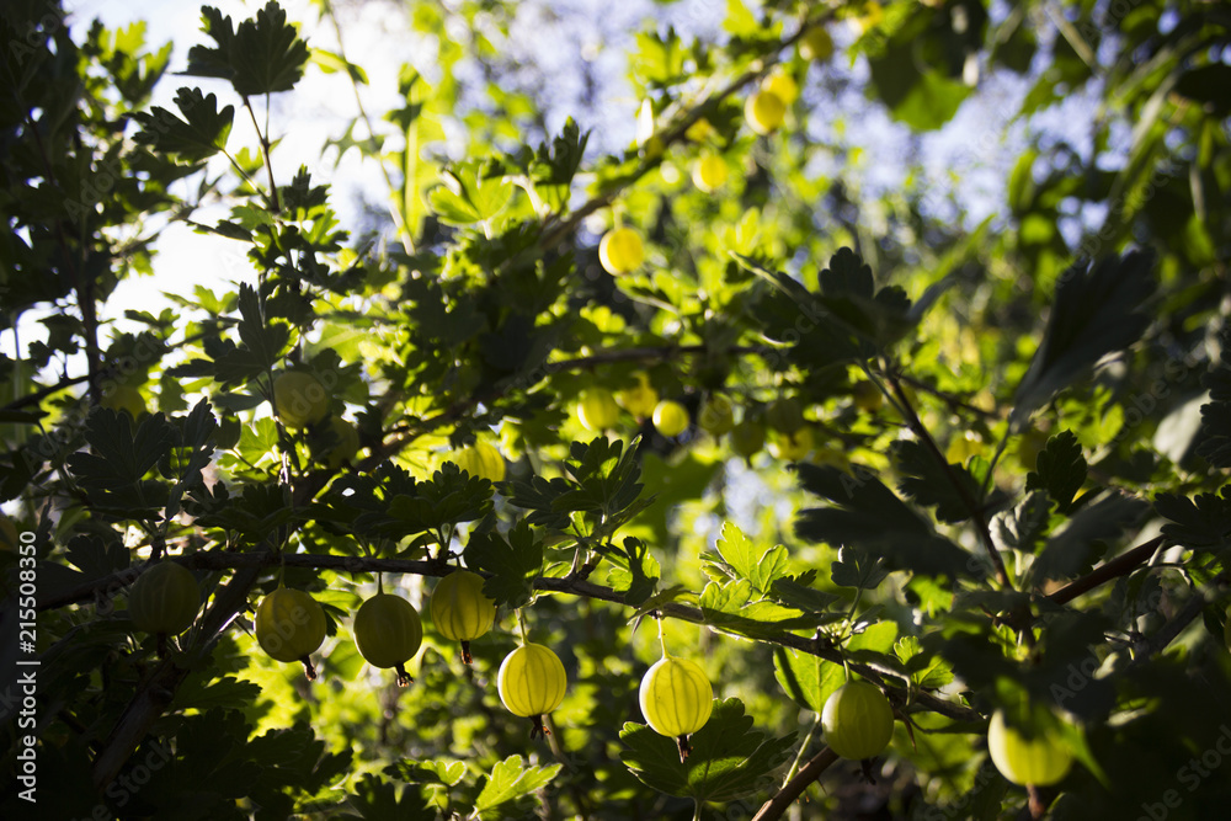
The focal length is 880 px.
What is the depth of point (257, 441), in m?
0.270
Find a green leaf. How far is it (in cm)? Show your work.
Position in the image: (709, 757)
Edge pixels: (621, 760), (789, 755)
Size in pixels = √((789 - 621)² + (760 - 755)²) = 168 px
Physical size ≈ 4.6 cm
Distance from the camera = focal length · physical size / size in pixels = 880 · 4.6 / 168 = 24.1 cm
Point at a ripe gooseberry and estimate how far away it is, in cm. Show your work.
Position in the image: (676, 699)
Edge pixels: (670, 656), (683, 758)
Size in pixels = √((683 - 670)² + (758 - 656)²) = 103 px
Physical size ≈ 2.6 cm
Distance from the camera = focal length · physical size / size in pixels = 880 · 2.6 / 103 = 22.2 cm
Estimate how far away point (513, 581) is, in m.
0.218
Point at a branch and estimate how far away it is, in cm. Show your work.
Position in the image: (548, 587)
Edge pixels: (46, 602), (976, 713)
Size in pixels = √((976 - 46)² + (713 - 602)²) = 937 px
Physical size ≈ 23.3 cm
Distance from the camera = focal length · physical size / size in pixels = 880 · 23.3 / 937 = 21.9 cm
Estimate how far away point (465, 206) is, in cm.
33.7
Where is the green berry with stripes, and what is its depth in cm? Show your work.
Position in the image: (164, 600)
Edge pixels: (138, 629), (190, 571)
Size in pixels = √((190 - 138)² + (629 - 571)²) = 78 px
Physical size ≈ 1.8 cm
Distance from the camera = focal length · physical size / size in pixels = 880 · 1.8 / 78 = 20.3 cm
